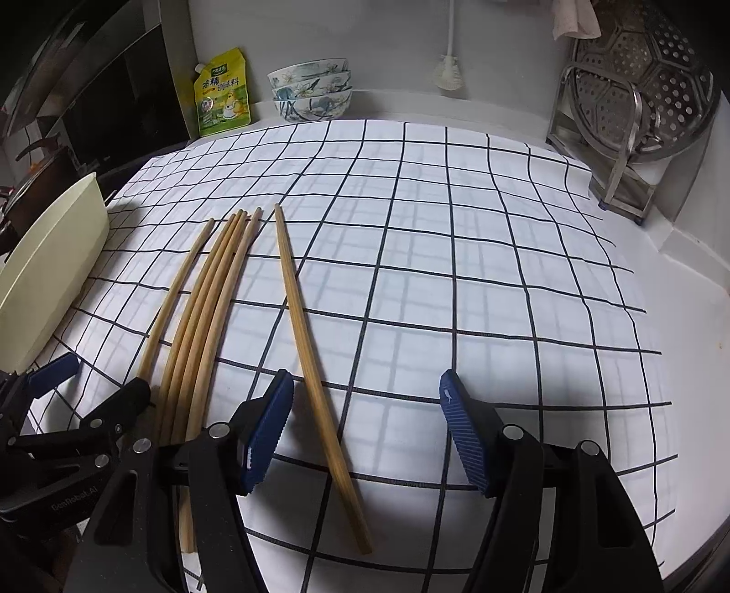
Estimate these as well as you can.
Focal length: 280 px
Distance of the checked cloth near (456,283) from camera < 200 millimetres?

Yep

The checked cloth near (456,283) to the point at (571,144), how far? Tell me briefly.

I get 385 millimetres.

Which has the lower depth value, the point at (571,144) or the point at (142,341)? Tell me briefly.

The point at (142,341) sits closer.

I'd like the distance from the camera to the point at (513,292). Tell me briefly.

153 millimetres.

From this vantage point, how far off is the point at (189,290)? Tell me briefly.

The camera is 165 millimetres from the point at (189,290).

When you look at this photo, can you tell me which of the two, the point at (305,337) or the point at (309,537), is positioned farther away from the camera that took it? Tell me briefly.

The point at (305,337), I'd say.

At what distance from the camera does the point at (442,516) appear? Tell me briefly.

Estimated at 89 millimetres.

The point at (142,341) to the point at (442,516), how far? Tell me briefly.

198 millimetres

